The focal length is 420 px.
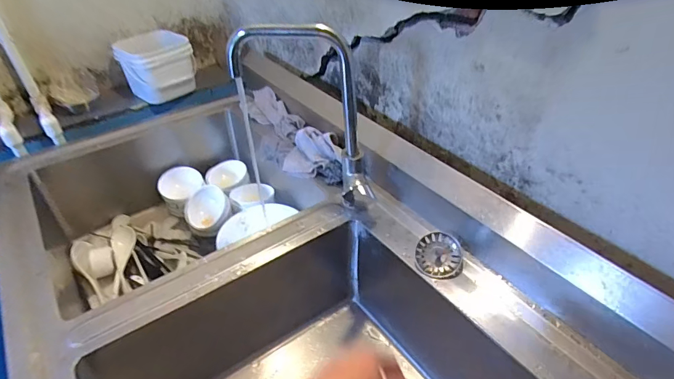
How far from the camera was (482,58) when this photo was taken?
0.658 meters

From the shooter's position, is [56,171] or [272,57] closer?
[56,171]

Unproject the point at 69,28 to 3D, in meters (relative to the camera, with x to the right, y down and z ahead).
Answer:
(-0.729, -0.440, 1.144)

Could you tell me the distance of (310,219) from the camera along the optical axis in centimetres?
81.1

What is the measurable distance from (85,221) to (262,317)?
24.92 inches

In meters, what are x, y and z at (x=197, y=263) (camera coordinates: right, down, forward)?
(-0.242, 0.128, 0.728)

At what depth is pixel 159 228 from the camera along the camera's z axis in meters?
1.121

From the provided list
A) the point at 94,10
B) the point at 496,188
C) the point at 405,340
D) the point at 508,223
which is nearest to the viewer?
the point at 508,223

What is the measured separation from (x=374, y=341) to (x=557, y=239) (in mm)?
436

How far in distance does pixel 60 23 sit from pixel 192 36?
35.5cm

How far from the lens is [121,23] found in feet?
4.005

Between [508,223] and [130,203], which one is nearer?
[508,223]

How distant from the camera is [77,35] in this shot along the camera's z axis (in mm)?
1160

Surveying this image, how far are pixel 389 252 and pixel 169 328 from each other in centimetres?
42.0

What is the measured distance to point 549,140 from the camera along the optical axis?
0.621 meters

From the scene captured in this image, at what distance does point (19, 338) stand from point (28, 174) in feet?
1.731

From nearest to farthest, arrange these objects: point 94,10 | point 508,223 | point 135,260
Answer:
point 508,223 < point 135,260 < point 94,10

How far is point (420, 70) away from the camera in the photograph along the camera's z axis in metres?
0.794

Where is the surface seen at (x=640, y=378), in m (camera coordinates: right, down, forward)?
(0.392, 0.244, 0.542)

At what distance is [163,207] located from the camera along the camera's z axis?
46.55 inches

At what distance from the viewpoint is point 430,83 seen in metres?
0.788

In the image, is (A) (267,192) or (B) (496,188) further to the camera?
(A) (267,192)

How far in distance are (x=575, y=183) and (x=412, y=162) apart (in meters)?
0.267
